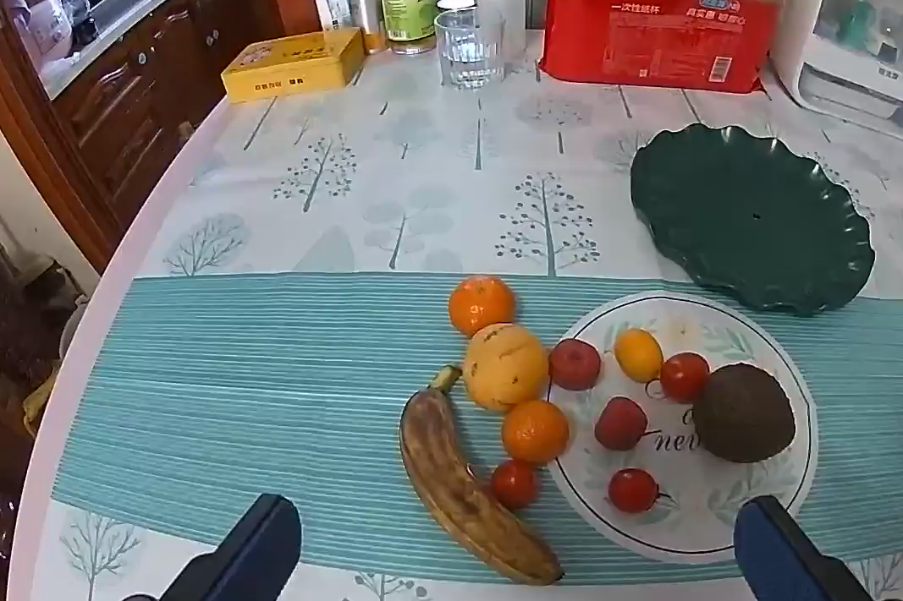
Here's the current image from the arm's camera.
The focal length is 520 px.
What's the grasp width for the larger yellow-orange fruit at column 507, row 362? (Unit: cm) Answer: 5.1 cm
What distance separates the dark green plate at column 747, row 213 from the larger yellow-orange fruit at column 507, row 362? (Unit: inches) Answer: 11.3 in
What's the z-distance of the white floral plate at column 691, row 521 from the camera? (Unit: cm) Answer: 29.6 cm
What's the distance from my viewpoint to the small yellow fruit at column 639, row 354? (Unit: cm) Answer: 33.1 cm
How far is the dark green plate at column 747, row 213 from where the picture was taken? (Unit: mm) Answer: 431 mm
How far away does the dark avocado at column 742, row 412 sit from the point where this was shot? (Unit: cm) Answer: 28.6 cm
